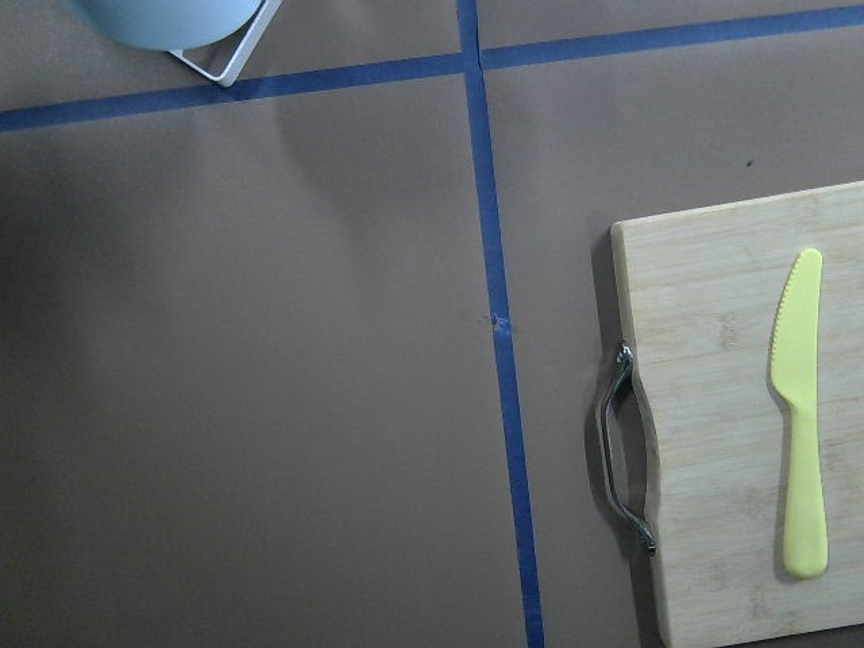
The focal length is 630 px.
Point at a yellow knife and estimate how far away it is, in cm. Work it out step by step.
Pixel: (797, 327)
Endpoints: (795, 261), (801, 577)
Size in pixels = √((801 - 795)² + (577 - 261)²) = 316 px
True size ≈ 16.4 cm
Distance = focal length · true size / size in pixels = 630 · 16.4 / 316 = 32.7 cm
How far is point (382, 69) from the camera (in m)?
0.31
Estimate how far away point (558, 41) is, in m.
0.31
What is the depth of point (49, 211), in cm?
31.2
